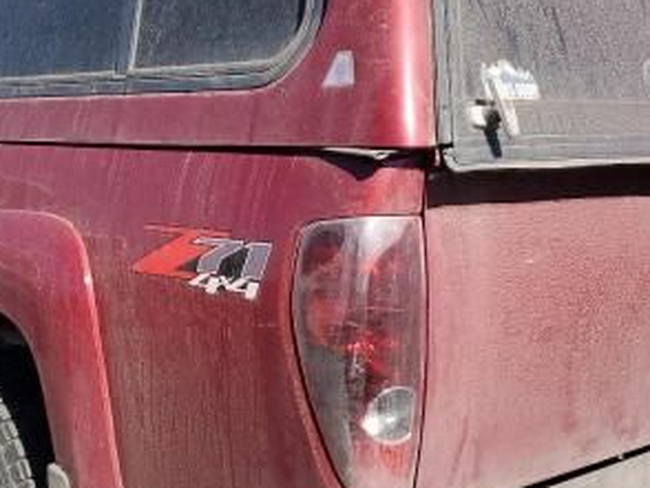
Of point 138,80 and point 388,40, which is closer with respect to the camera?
point 388,40

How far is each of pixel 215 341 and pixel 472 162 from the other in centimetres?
58

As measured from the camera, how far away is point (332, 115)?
216 cm

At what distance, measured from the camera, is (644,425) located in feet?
9.04

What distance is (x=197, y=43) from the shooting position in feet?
8.22

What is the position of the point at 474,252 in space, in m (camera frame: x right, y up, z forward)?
(0.27, -0.02, 2.21)

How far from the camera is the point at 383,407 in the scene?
2.11 m

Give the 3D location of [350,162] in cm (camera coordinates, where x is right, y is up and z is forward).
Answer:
(4, 14, 213)

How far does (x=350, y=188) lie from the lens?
211 centimetres

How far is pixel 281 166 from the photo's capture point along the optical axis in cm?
221

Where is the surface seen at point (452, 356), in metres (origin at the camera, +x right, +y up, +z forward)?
(0.23, -0.21, 2.18)

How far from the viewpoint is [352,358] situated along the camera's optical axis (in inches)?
81.7

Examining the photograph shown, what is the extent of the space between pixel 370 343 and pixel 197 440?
0.46 m

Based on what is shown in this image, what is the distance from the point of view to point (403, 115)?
82.3 inches

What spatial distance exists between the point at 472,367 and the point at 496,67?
58 centimetres

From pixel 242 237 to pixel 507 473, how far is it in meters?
0.74

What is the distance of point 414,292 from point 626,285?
68cm

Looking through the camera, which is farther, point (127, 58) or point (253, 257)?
point (127, 58)

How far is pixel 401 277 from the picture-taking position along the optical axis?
209 centimetres

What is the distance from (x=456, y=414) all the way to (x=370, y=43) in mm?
705
